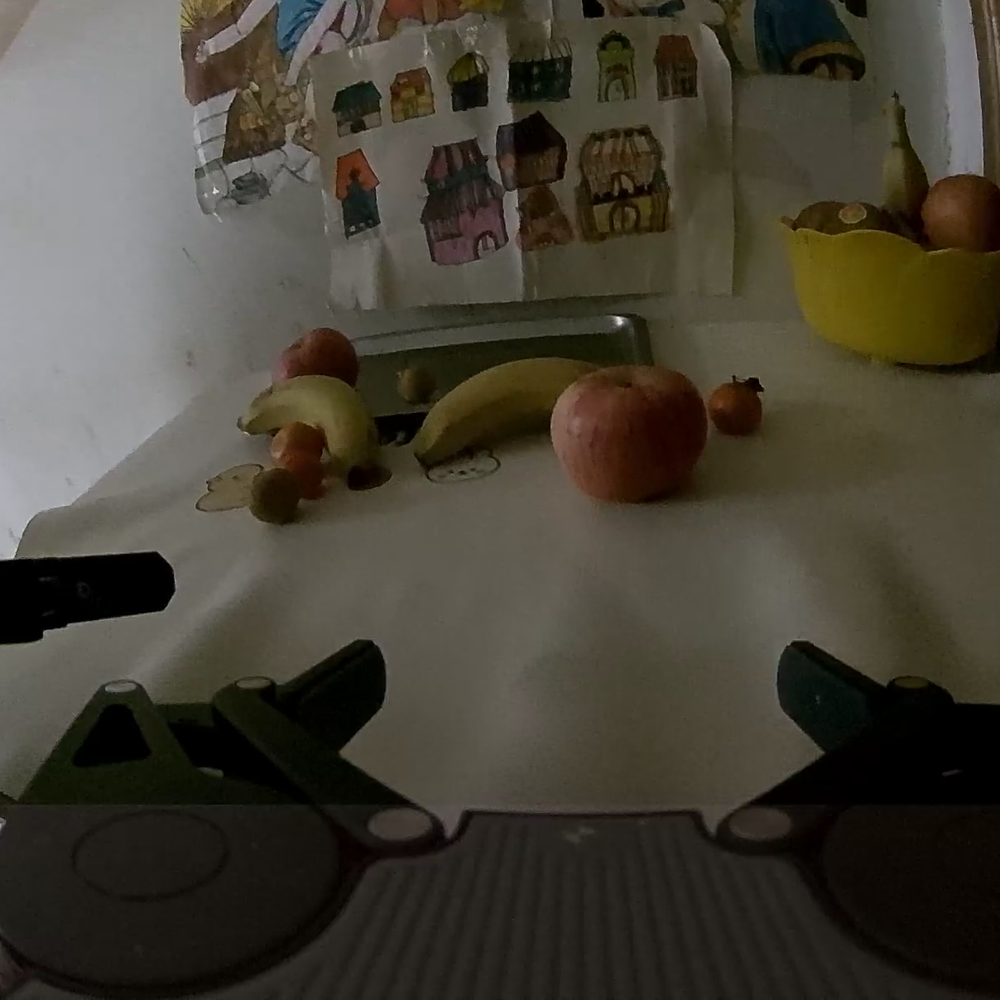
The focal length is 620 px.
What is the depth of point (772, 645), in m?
0.192
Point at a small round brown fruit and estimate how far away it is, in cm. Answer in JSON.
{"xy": [733, 404], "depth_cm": 32.5}
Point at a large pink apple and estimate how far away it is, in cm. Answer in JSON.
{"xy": [632, 426], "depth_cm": 25.2}
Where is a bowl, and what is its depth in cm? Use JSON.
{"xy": [872, 291], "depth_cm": 36.3}
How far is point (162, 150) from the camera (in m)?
0.454
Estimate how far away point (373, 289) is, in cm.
52.0
